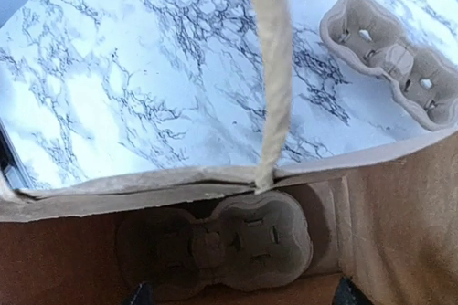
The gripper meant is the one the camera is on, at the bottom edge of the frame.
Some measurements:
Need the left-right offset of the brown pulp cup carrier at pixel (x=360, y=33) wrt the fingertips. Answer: 16.7 cm to the right
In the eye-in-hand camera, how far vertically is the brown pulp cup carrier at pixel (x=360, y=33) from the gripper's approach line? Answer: 4.7 cm up
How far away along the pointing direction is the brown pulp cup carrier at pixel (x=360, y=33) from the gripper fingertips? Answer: 36.0 cm
